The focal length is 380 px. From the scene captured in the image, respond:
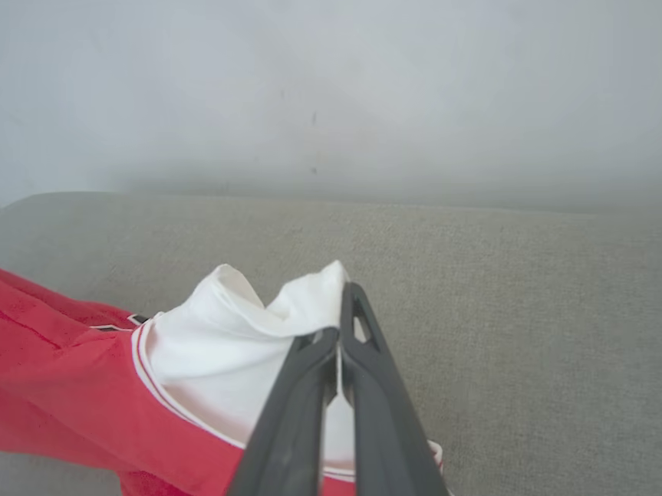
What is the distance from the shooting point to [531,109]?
37.8 cm

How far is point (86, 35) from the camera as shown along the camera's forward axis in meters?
0.48

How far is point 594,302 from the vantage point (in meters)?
0.25

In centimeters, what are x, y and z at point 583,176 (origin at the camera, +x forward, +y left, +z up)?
(42.1, -29.2, 8.3)

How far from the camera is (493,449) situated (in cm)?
21.2

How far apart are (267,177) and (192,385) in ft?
1.61

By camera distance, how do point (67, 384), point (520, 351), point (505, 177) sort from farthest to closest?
point (505, 177) > point (520, 351) > point (67, 384)

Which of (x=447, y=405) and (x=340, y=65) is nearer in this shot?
(x=447, y=405)

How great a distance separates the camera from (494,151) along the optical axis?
0.43m

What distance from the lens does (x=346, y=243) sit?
1.113ft

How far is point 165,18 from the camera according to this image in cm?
42.4

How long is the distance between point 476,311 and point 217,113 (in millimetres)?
431

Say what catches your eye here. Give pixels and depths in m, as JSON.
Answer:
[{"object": "white cloth", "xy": [222, 363], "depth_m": 0.132}]

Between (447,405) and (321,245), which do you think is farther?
(321,245)

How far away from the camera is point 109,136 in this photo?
25.06 inches

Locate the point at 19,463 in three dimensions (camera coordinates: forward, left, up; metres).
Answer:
(0.282, 0.236, -0.163)

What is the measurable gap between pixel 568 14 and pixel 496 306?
254 mm

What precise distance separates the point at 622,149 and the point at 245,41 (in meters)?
0.42
